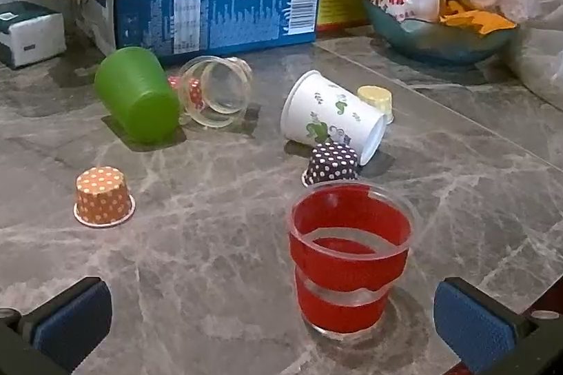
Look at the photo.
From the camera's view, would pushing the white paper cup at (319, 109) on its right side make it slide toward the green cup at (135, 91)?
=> yes
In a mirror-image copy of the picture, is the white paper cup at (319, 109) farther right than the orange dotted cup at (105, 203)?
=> no
